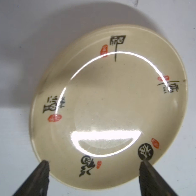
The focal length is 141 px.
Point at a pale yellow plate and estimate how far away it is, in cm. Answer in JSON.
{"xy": [109, 105], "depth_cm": 13.5}
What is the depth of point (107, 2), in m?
0.108
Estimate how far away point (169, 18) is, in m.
0.128
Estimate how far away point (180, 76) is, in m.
0.138
